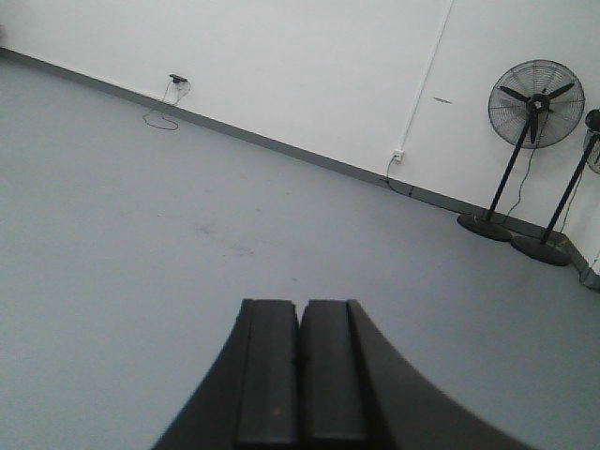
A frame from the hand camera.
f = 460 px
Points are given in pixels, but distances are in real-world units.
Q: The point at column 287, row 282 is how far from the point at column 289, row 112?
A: 7.5 feet
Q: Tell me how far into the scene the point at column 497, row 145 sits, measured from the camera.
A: 11.8 feet
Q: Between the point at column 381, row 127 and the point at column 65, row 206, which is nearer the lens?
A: the point at column 65, row 206
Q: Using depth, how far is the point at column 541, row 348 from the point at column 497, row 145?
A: 6.4 feet
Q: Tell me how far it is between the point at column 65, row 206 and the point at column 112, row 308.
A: 2.7 feet
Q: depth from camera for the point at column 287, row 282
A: 6.7 feet
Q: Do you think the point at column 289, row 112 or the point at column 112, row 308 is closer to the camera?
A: the point at column 112, row 308
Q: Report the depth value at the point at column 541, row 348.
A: 6.8 feet
